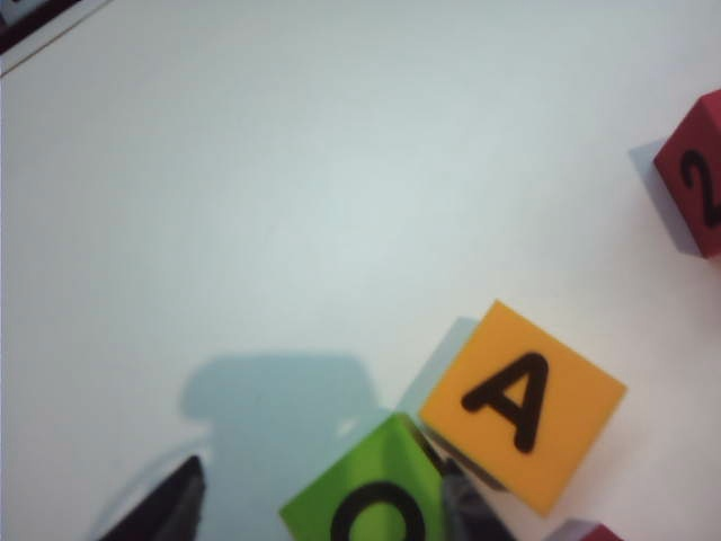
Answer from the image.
the depth at the green cube at 372,500?
(A) 10 cm (B) 17 cm

(B) 17 cm

What distance separates the red cube at 697,174 from the green cube at 372,500?
(A) 18 cm (B) 26 cm

(A) 18 cm

Measure point 505,315 to point 505,432, straight line. Measure in centimetres. Roughly is fine.

4 cm

Quick one: depth of point 316,81?
(A) 43 cm (B) 102 cm (C) 66 cm (D) 28 cm

(D) 28 cm

Find the depth of the red cube at 697,174.
(A) 20 cm (B) 14 cm

(A) 20 cm

How far off is point 505,432 from whoever took this picture?
(A) 10 cm (B) 6 cm (C) 17 cm (D) 4 cm

(C) 17 cm

Depth reading at point 484,117?
(A) 16 cm (B) 10 cm (C) 26 cm

(C) 26 cm

How much distance separates the camera from point 505,315?
(A) 36 cm (B) 9 cm (C) 18 cm (D) 4 cm

(C) 18 cm

